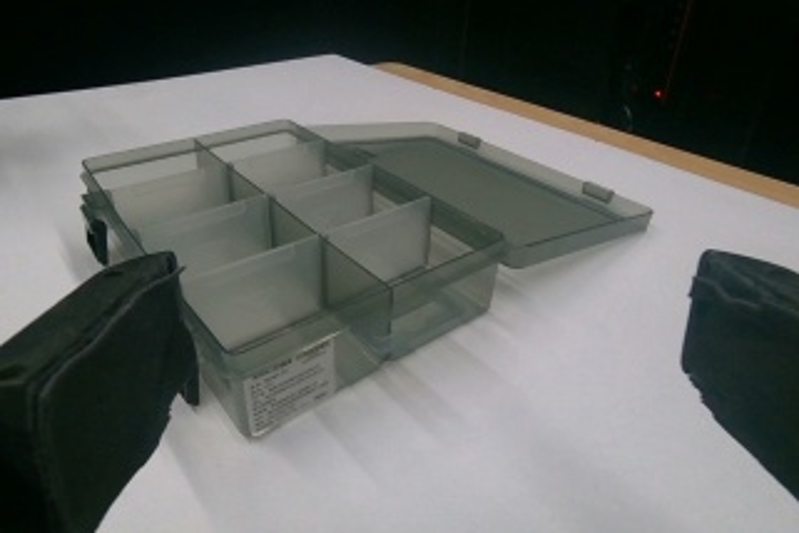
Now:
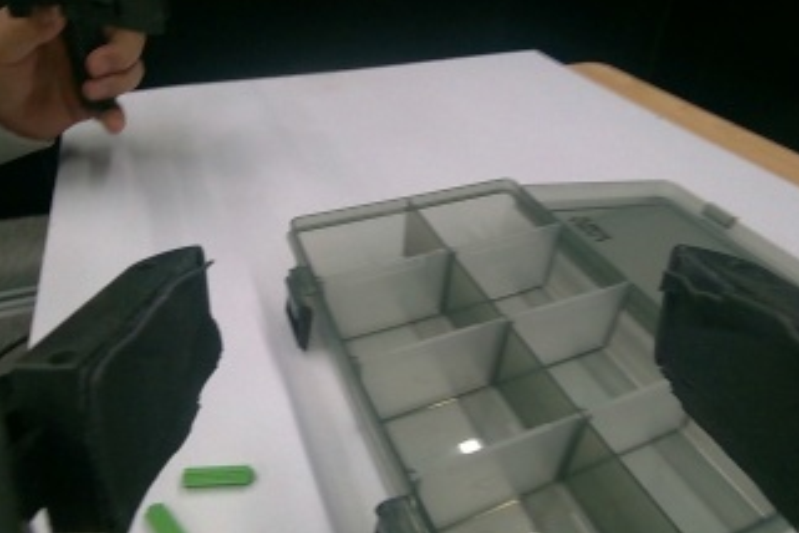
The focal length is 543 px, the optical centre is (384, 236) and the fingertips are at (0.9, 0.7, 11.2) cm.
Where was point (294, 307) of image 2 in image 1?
[90, 227]
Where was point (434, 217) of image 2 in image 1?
[224, 155]
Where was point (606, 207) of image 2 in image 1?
[381, 143]
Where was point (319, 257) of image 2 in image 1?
[115, 189]
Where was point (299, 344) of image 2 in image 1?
[99, 258]
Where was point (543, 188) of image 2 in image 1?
[324, 128]
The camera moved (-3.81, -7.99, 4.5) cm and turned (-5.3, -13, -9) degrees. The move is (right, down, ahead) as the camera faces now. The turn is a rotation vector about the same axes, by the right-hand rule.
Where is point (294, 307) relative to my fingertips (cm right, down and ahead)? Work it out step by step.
In image 1: (90, 227)
Lens distortion: small
With the camera's turn undone = (90, 227) rotated by (5.3, 13, 9) degrees = (240, 146)
Disparity in y = 146 - 307 = -161 px
Pixels from centre = 146 - 236 = -90 px
Depth = (focal length · move down - pixels from centre · move ahead) / disparity = (543 · (-7.99) - (-90) · 4.5) / (-161) = (-4338.57 - (-405)) / (-161) = -3933.57 / (-161) = 24.4 cm
Right of the camera = (x - centre x) · depth / focal length = (294 - 384) · 24.4 / 543 = -4.0 cm
Down from the camera = (y - centre y) · depth / focal length = (307 - 236) · 24.4 / 543 = 3.2 cm
Offset = (right, down, depth) - fingertips = (-4.0, 3.2, 24.4) - (0.9, 0.7, 11.2) = (-4.9, 2.5, 13.2) cm
Would closing now pinch that exact spot? no
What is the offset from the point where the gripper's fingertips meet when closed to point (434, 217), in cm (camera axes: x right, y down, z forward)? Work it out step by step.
In image 1: (224, 155)
Lens distortion: small
With the camera's turn undone = (224, 155) rotated by (5.3, 13, 9) degrees = (367, 93)
Disparity in y = 93 - 217 = -124 px
Pixels from centre = 93 - 236 = -143 px
Depth = (focal length · move down - pixels from centre · move ahead) / disparity = (543 · (-7.99) - (-143) · 4.5) / (-124) = (-4338.57 - (-643.5)) / (-124) = -3695.07 / (-124) = 29.8 cm
Right of the camera = (x - centre x) · depth / focal length = (434 - 384) · 29.8 / 543 = 2.7 cm
Down from the camera = (y - centre y) · depth / focal length = (217 - 236) · 29.8 / 543 = -1.0 cm
Offset = (right, down, depth) - fingertips = (2.7, -1.0, 29.8) - (0.9, 0.7, 11.2) = (1.8, -1.7, 18.6) cm
Would closing now pinch that exact spot? no
